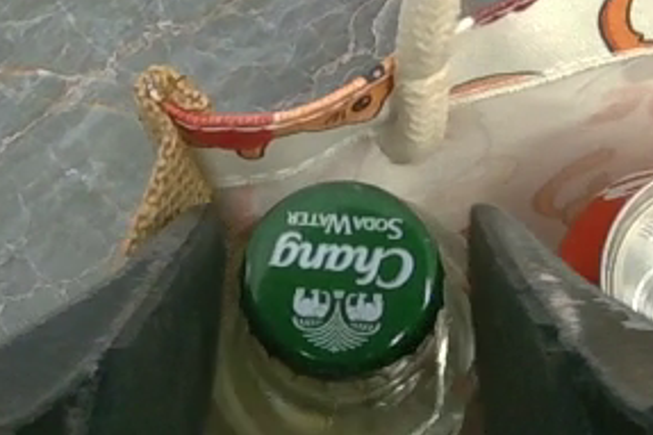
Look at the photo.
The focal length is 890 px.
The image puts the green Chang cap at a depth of 11.7 cm.
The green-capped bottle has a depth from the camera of 13.5 cm.
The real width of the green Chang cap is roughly 2.6 cm.
